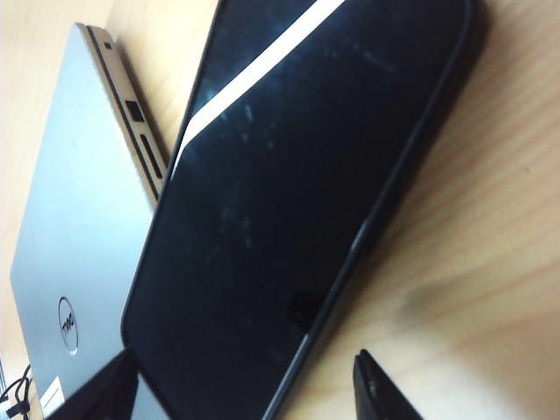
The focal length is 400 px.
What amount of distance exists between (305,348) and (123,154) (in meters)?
0.126

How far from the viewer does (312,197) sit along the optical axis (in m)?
0.107

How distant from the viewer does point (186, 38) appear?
0.176 metres

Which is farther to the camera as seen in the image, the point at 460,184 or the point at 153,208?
the point at 153,208

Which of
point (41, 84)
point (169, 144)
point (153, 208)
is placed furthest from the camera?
point (41, 84)

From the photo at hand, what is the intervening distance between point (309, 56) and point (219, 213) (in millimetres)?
55

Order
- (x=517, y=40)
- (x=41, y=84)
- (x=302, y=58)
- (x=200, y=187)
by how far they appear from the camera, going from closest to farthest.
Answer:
(x=517, y=40), (x=302, y=58), (x=200, y=187), (x=41, y=84)

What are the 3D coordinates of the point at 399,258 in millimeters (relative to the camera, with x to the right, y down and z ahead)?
(33, 13, 110)

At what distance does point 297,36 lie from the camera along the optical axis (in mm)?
107

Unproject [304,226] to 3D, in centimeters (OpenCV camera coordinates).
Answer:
(0.7, 0.4, 10.9)

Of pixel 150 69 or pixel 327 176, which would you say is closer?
pixel 327 176

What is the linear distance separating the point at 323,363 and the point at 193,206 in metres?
0.069

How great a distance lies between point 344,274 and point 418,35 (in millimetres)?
58

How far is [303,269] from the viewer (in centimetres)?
11.0

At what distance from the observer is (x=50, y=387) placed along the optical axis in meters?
0.340

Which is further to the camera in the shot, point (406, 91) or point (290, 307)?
point (290, 307)

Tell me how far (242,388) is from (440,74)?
0.104 m

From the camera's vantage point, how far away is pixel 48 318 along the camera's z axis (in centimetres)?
32.0

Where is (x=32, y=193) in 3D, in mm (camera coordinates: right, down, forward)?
(-190, -13, 312)

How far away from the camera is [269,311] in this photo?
0.386ft

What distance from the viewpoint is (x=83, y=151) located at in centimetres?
22.3

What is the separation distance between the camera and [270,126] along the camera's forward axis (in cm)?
11.4

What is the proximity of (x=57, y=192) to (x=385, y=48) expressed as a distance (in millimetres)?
244
